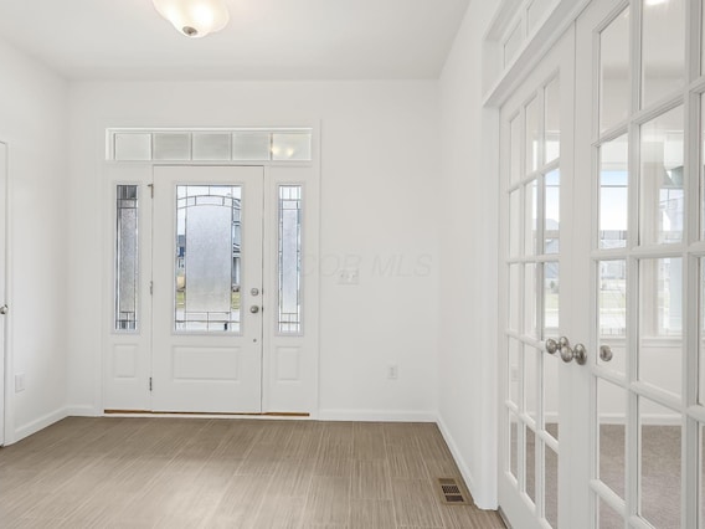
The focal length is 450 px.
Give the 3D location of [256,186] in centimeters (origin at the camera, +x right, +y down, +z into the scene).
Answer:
(-82, -66, 387)

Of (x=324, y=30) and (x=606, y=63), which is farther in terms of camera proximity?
(x=324, y=30)

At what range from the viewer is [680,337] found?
1.04m

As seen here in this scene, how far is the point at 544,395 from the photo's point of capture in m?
1.82

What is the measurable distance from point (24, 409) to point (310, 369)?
86.1 inches

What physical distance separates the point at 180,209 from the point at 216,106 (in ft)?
3.09

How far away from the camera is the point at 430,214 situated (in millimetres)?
3867

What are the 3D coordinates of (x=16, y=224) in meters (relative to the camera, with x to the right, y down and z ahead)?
(-2.47, -0.30, 3.34)

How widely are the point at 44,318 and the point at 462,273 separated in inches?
130

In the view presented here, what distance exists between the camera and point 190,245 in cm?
390

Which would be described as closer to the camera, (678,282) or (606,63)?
(678,282)

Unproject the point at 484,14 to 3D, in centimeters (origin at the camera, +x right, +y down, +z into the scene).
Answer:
(70, -132, 239)

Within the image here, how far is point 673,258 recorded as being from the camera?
1082mm

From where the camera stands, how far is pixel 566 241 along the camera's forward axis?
5.36ft

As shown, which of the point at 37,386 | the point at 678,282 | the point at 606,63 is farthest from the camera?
the point at 37,386

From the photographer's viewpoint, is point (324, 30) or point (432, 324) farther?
point (432, 324)

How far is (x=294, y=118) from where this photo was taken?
3887mm

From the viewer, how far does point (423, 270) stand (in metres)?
3.87

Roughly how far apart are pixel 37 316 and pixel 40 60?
6.61 feet

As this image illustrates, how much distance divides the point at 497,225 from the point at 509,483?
1294 mm

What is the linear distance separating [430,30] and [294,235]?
1871mm

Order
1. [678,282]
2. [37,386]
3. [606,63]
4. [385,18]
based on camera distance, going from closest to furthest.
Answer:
[678,282] → [606,63] → [385,18] → [37,386]

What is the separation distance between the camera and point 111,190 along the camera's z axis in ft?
12.9
